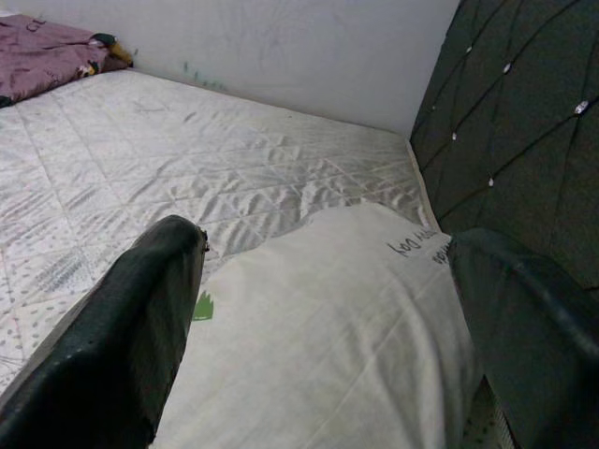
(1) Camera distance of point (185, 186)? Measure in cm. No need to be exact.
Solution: 83 cm
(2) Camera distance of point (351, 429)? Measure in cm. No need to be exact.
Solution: 29 cm
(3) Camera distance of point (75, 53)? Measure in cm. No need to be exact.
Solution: 127 cm
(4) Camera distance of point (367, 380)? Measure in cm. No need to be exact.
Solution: 33 cm
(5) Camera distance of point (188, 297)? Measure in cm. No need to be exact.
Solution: 9 cm
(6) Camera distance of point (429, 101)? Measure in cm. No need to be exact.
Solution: 121 cm
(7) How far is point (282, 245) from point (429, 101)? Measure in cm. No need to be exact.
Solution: 93 cm
